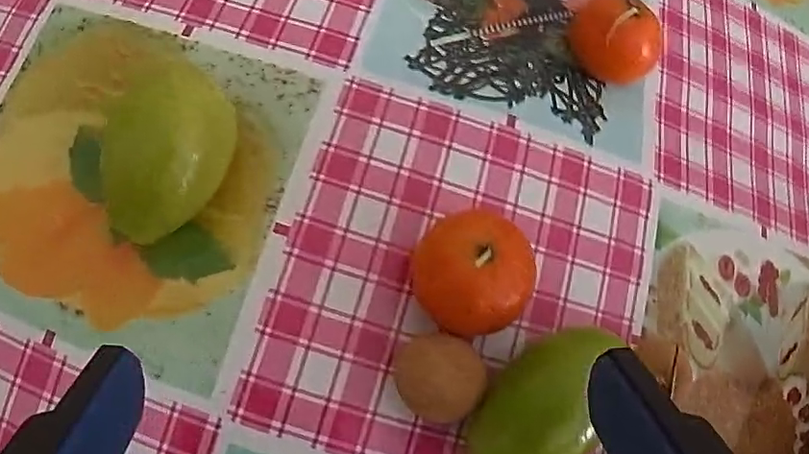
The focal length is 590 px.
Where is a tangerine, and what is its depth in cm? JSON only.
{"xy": [474, 262], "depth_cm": 15.8}
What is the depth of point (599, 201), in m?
0.20
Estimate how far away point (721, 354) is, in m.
0.19
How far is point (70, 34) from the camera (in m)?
0.20
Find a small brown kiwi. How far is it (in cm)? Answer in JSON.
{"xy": [437, 370], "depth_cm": 15.4}
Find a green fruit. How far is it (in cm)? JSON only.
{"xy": [527, 431], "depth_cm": 14.3}
